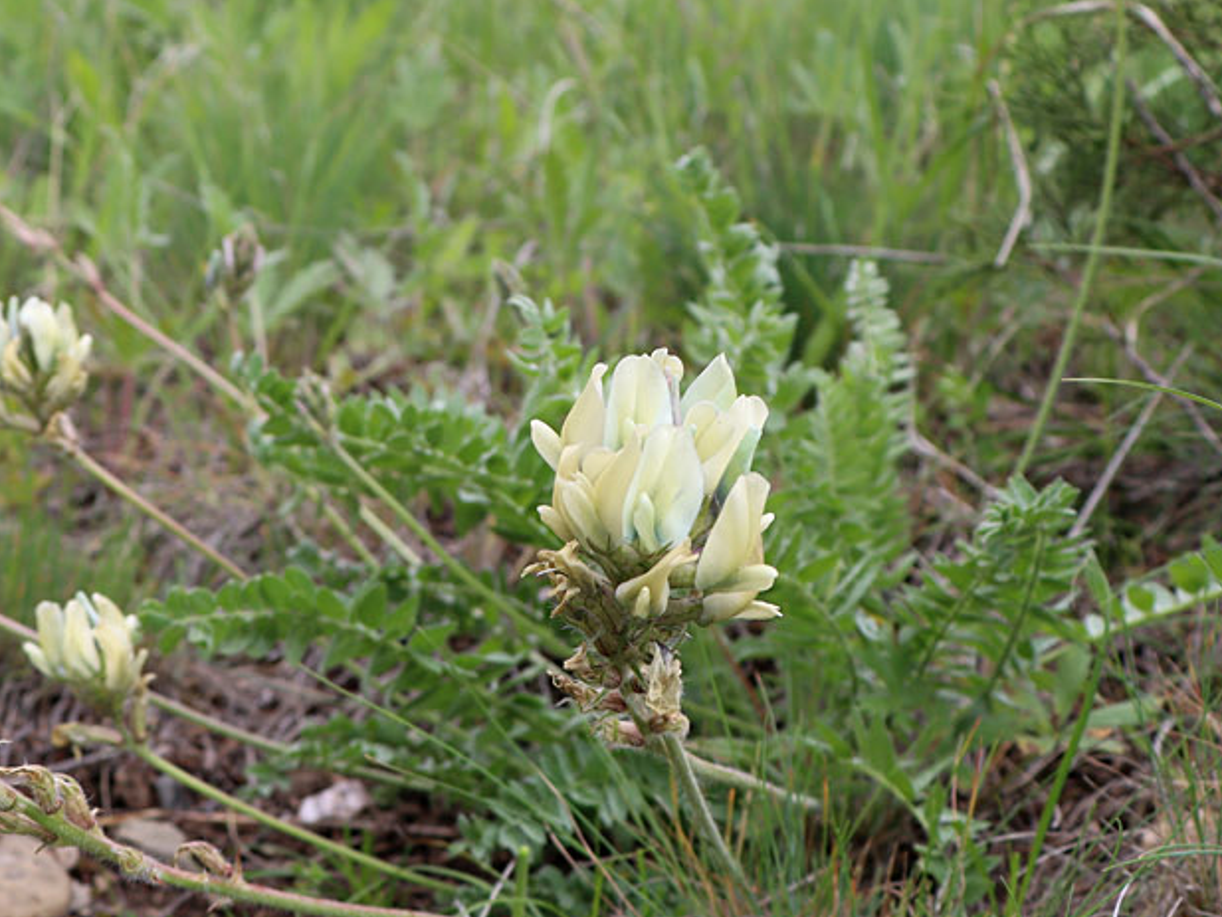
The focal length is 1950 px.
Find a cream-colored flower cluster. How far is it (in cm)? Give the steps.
Location: (662, 486)
Opposite edges: (614, 365), (719, 622)
Size in the image = √((719 - 614)² + (622 - 365)²) = 278 px
True size ≈ 4.9 cm
Depth = focal length × true size / size in the image = 1950 × 4.9 / 278 = 34.4 cm
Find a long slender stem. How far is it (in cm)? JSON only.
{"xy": [1106, 189], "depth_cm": 53.8}
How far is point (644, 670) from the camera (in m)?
0.36
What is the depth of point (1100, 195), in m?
0.66
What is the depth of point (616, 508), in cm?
34.1
